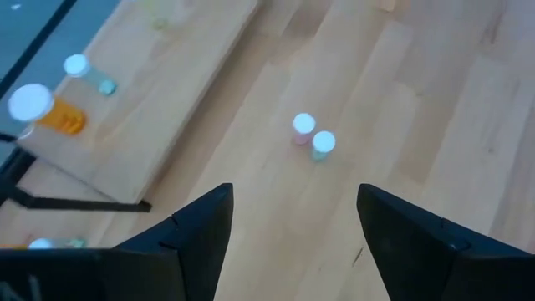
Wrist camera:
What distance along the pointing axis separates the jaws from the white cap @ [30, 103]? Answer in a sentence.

In the pointing direction, the distance still to close between the jaws and the white cap @ [30, 103] is 20.9 centimeters.

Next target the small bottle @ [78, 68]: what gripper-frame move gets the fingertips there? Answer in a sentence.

From the current fingertip position, the small bottle @ [78, 68] is reached by moving 23.8 centimeters left, 4.2 centimeters up and 23.6 centimeters forward.

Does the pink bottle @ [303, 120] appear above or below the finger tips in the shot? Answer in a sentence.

In the shot, the pink bottle @ [303, 120] is above the finger tips.

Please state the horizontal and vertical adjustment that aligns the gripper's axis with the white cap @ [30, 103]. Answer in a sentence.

The alignment correction needed for the white cap @ [30, 103] in the end effector's frame is 28.4 centimeters left and 0.5 centimeters up.

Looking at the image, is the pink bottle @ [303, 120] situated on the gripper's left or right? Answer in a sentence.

To bring the tool in line with the pink bottle @ [303, 120], nudge it right.

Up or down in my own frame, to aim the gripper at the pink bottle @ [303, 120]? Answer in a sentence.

In the gripper's own frame, pointing straight at the pink bottle @ [303, 120] requires the gripper to move down.

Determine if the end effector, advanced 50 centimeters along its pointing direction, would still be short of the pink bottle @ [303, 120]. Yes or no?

no

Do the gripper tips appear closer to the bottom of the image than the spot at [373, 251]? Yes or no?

No.

